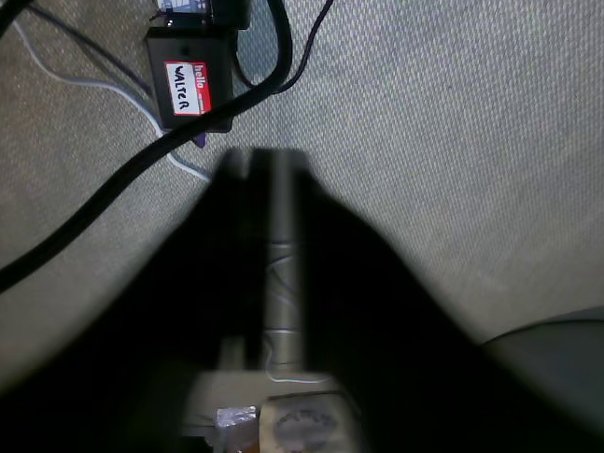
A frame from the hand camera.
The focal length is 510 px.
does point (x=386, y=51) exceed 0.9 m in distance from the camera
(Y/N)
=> N.
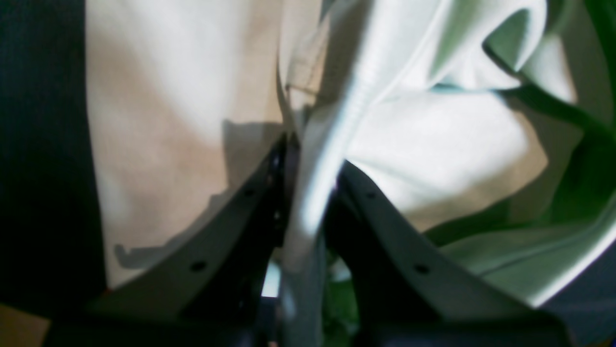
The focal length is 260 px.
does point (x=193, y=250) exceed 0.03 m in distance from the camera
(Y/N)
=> Y.
